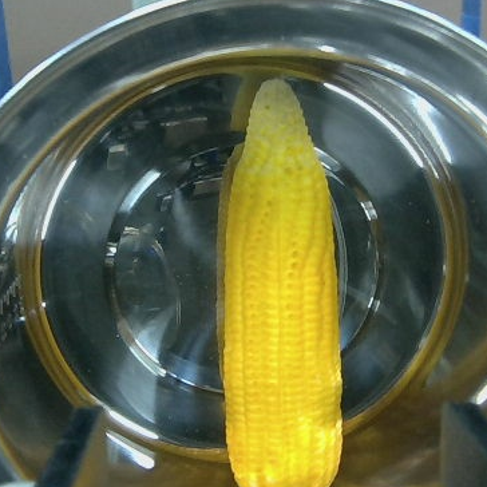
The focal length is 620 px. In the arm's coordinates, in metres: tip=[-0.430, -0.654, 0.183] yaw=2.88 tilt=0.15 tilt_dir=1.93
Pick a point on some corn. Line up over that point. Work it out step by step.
Corn: at (278, 324)
Spot straight below the gripper: (232, 295)
Gap right in the image: about 0.017 m
Gap up in the image: about -0.009 m
Image right, in the arm's axes = (cos(yaw), sin(yaw)) = (cos(2.88), sin(2.88)) = (-0.966, 0.259)
Image up, in the arm's axes = (-sin(yaw), cos(yaw)) = (-0.259, -0.966)
Move = gap right * image right + gap up * image up = 0.017 * (-0.966, 0.259) + (-0.009) * (-0.259, -0.966) = (-0.014, 0.013) m
New position = tip + move = (-0.430, -0.654) + (-0.014, 0.013) = (-0.444, -0.641) m
Length of the move = sqrt((-0.014)^2 + 0.013^2) = 0.019 m
Lined up before moving (within 0.02 m)? 0.019 < 0.02, so yes
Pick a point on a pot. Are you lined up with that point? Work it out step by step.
Pot: at (62, 284)
Spot straight below the gripper: (232, 295)
Gap right in the image: about -0.074 m
Gap up in the image: about -0.006 m
Image right, in the arm's axes = (cos(yaw), sin(yaw)) = (cos(2.88), sin(2.88)) = (-0.966, 0.259)
Image up, in the arm's axes = (-sin(yaw), cos(yaw)) = (-0.259, -0.966)
Move = gap right * image right + gap up * image up = -0.074 * (-0.966, 0.259) + (-0.006) * (-0.259, -0.966) = (0.073, -0.013) m
New position = tip + move = (-0.430, -0.654) + (0.073, -0.013) = (-0.357, -0.667) m
Length of the move = sqrt(0.073^2 + (-0.013)^2) = 0.074 m
Lined up (within 0.02 m)? 0.074 >= 0.02, so no
